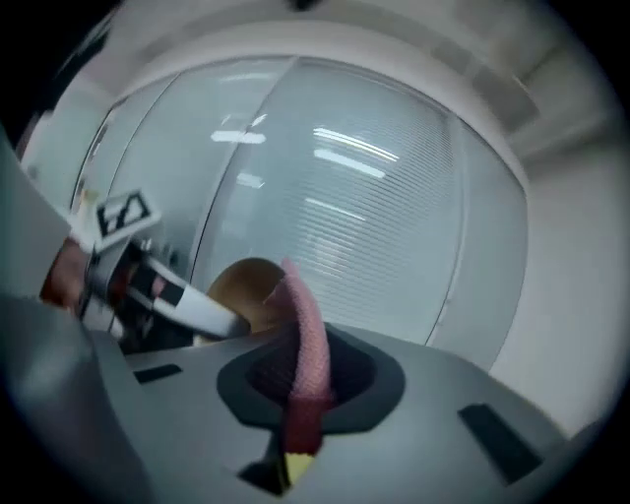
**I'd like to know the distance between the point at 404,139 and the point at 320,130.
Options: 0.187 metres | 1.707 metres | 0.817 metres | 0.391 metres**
0.391 metres

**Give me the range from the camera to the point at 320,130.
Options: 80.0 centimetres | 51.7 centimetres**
51.7 centimetres

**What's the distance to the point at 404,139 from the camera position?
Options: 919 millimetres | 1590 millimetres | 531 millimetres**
531 millimetres

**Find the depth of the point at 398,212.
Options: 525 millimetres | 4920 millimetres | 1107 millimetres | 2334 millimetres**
525 millimetres

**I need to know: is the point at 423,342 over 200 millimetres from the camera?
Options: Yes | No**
Yes

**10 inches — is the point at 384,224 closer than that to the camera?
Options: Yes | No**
No

